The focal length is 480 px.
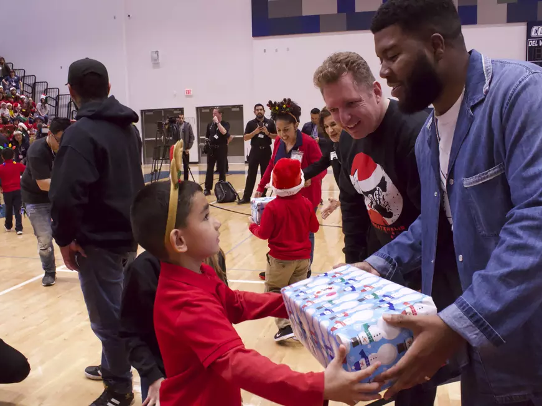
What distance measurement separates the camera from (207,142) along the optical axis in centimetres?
1093

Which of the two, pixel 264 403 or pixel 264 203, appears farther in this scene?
pixel 264 203

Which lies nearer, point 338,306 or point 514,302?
point 514,302

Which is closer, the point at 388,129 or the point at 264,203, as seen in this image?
the point at 388,129

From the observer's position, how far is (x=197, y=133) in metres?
18.4

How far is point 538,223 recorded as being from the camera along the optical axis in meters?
1.00

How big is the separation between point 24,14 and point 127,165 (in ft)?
66.0

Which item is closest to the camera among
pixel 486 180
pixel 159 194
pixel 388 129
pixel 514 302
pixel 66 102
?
pixel 514 302

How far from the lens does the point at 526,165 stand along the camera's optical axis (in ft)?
3.45

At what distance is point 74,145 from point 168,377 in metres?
1.50

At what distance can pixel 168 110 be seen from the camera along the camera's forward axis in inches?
725

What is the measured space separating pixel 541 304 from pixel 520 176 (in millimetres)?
346

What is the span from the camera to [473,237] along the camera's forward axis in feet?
4.14

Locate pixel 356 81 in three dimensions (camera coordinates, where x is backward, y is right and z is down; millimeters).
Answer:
(-2026, 366, -520)

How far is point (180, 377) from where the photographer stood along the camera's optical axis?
1.52m

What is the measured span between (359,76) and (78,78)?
1.64 metres

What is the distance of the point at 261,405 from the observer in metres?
2.86

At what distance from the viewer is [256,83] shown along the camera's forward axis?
17.0m

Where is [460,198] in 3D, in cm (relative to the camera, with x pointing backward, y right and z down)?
(-129, 51, -1)

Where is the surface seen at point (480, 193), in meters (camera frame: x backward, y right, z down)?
(-1.22, 0.54, -0.02)

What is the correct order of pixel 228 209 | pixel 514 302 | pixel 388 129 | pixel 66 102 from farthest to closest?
pixel 66 102 → pixel 228 209 → pixel 388 129 → pixel 514 302

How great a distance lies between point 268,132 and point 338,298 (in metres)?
8.15

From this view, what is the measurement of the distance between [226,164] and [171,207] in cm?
1006
